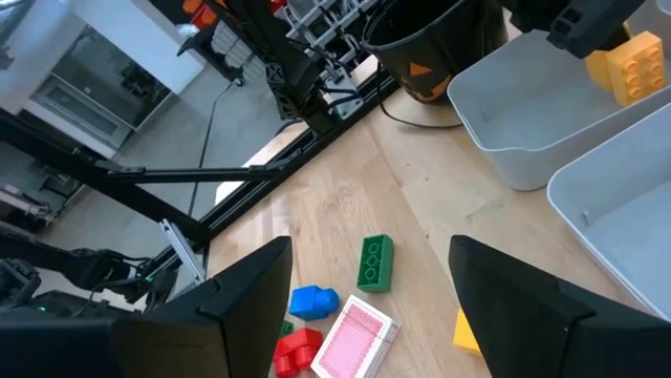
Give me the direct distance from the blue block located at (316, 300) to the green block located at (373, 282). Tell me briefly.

Looks like 7.6cm.

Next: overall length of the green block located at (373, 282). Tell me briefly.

6.8cm end to end.

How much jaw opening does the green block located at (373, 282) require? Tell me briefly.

That'd be about 3.7cm.

